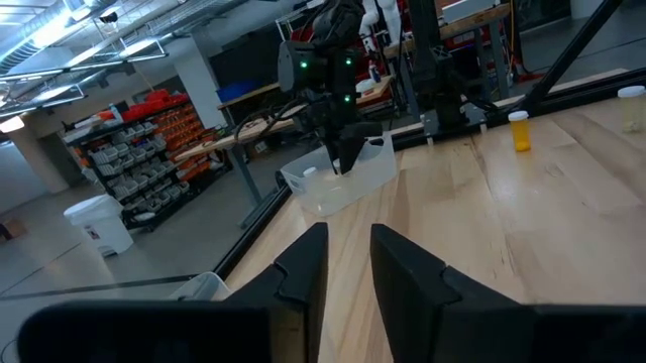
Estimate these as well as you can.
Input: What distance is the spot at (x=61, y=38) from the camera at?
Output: It's roughly 460.7cm from the lens.
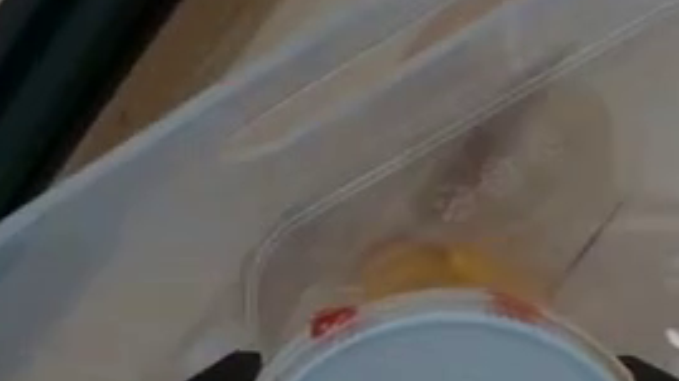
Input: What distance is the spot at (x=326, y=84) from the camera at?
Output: It's roughly 15.6cm from the lens.
